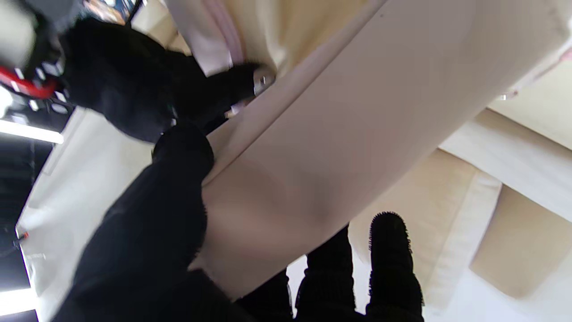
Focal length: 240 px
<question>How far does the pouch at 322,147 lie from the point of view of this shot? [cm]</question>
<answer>10.7 cm</answer>
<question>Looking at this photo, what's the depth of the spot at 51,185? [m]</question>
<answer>0.825 m</answer>
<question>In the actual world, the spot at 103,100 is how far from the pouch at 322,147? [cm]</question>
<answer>12.3 cm</answer>
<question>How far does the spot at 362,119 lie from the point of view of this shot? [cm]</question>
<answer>10.7 cm</answer>
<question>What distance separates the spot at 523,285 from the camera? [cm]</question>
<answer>31.2 cm</answer>
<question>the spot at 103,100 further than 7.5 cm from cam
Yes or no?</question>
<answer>yes</answer>
